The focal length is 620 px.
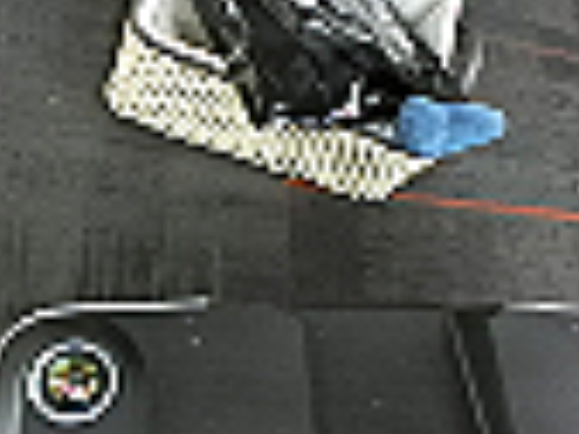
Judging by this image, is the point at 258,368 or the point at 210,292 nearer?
the point at 258,368

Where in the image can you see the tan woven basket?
(237, 113)

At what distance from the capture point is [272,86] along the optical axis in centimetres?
58.8

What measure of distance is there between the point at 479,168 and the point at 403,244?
209mm

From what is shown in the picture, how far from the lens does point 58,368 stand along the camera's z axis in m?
0.432

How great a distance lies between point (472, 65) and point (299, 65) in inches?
11.01

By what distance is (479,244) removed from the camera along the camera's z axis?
0.940 metres

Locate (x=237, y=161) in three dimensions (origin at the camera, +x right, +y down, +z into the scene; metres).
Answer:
(-0.067, -0.073, 0.838)

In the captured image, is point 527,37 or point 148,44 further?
point 527,37

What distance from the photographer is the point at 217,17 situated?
0.660 m

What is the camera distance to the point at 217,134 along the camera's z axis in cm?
78.9

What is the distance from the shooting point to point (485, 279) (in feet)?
3.034

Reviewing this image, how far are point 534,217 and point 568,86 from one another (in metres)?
0.298

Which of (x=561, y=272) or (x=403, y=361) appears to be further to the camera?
(x=561, y=272)

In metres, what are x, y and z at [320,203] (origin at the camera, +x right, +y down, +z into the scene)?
(0.045, -0.018, 0.862)

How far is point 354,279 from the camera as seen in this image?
0.844m

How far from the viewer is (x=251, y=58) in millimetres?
611

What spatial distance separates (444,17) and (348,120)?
0.274 metres
